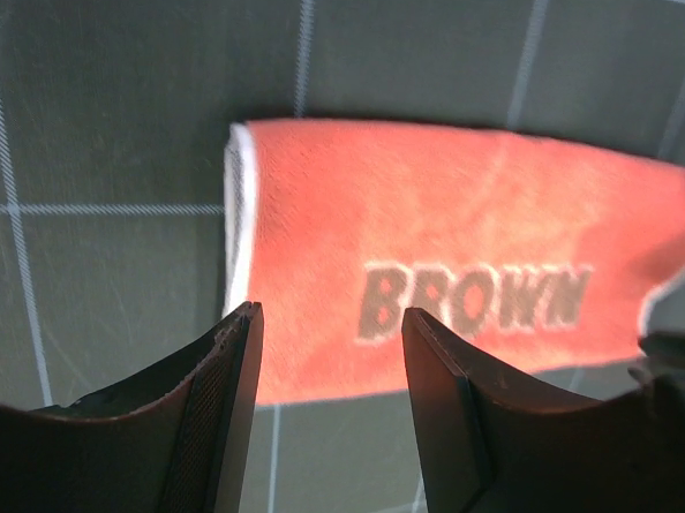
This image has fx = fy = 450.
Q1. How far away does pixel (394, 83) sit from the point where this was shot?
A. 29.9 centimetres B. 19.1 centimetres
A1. B

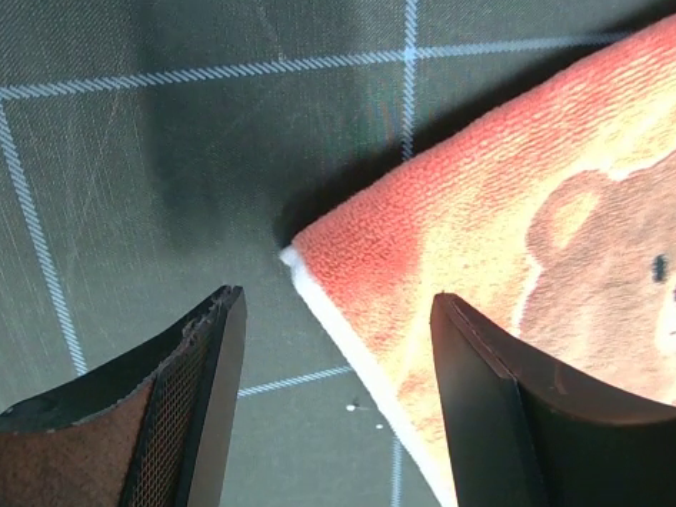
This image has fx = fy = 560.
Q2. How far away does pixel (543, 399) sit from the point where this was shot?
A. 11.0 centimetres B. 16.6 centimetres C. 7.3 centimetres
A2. C

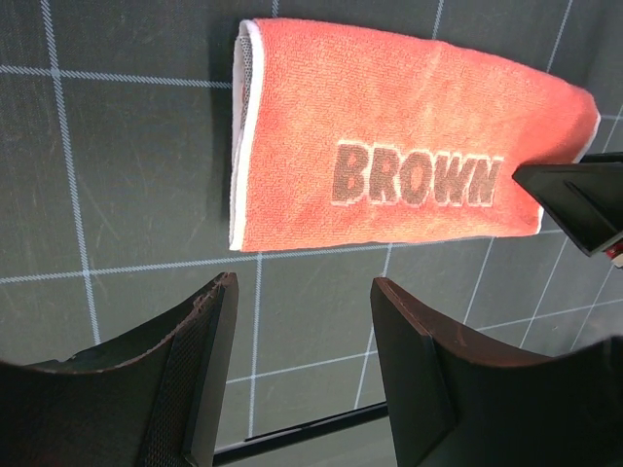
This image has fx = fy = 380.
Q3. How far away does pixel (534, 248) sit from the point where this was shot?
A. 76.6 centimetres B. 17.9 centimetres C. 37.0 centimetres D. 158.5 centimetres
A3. C

